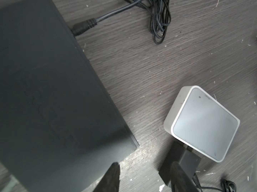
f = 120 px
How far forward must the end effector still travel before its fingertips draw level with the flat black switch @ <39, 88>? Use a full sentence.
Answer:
In the pointing direction, the distance still to close between the jaws and the flat black switch @ <39, 88> is 37 millimeters.
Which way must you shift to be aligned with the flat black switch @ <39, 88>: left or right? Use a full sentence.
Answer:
The flat black switch @ <39, 88> lies to the gripper's left.
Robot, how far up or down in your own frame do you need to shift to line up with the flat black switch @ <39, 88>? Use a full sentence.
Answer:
On the wrist cam picture, the flat black switch @ <39, 88> is away from where the fingers aim, vertically, by 51 millimeters up.
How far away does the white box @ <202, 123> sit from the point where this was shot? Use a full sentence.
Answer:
The camera sees the white box @ <202, 123> at a depth of 161 millimeters.
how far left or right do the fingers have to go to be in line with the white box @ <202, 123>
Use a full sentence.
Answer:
The side-to-side move that centers the gripper on the white box @ <202, 123> is 80 millimeters right.
